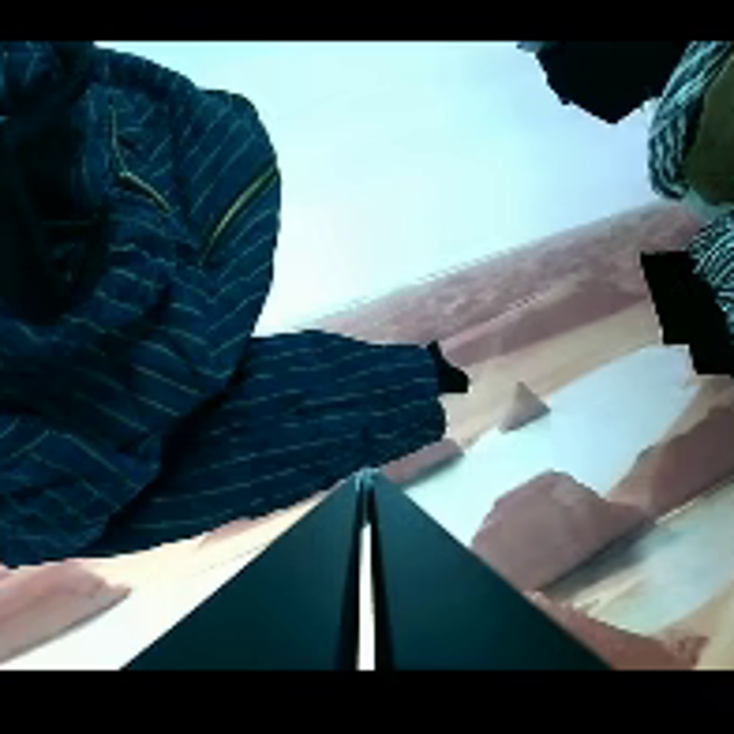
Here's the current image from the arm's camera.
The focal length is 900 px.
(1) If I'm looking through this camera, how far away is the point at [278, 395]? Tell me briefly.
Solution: About 594 millimetres.
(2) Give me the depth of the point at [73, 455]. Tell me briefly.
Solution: Roughly 453 millimetres from the viewpoint.
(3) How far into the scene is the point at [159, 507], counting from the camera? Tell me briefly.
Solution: Depth: 550 millimetres.
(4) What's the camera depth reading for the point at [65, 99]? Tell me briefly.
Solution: It's about 545 millimetres away.
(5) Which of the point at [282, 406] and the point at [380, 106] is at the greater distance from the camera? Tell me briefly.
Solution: The point at [380, 106] is further away.
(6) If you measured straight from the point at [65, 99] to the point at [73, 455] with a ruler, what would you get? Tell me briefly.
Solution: 230 millimetres
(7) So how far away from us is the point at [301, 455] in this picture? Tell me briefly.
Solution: 585 millimetres.
